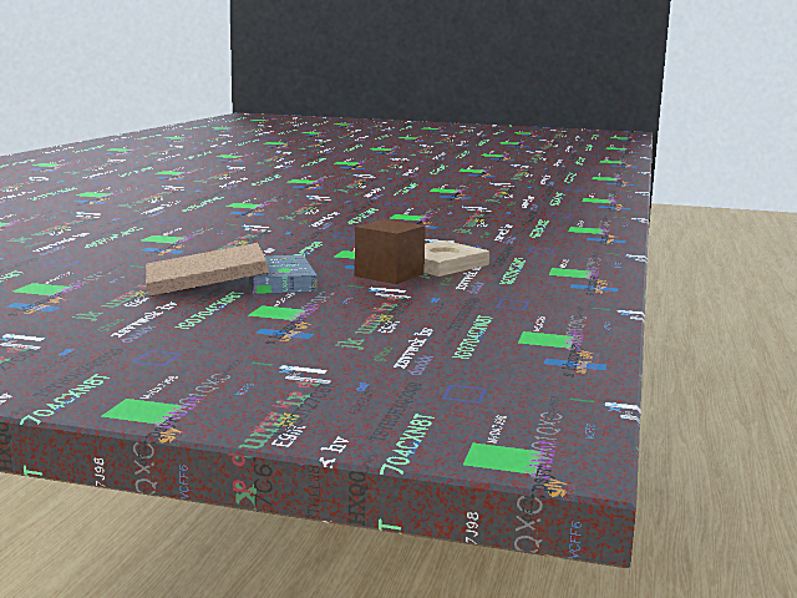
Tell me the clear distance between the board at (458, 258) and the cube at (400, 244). 0.4 centimetres
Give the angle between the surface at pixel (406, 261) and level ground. 90°
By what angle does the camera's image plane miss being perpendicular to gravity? 74°
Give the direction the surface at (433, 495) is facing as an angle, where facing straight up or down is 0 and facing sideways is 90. 90°
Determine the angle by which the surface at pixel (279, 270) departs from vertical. 89°
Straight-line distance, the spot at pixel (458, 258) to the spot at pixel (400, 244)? 6.4 centimetres
